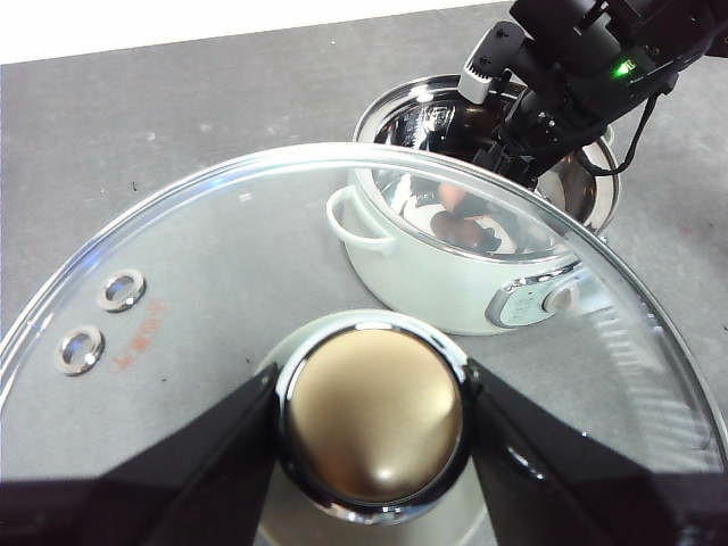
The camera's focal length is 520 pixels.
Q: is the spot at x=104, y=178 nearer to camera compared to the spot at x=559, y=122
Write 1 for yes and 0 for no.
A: 0
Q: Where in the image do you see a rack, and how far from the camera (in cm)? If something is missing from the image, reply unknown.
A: unknown
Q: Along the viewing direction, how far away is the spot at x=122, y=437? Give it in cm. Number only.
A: 42.2
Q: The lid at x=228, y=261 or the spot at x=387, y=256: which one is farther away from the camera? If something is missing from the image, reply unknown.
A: lid at x=228, y=261
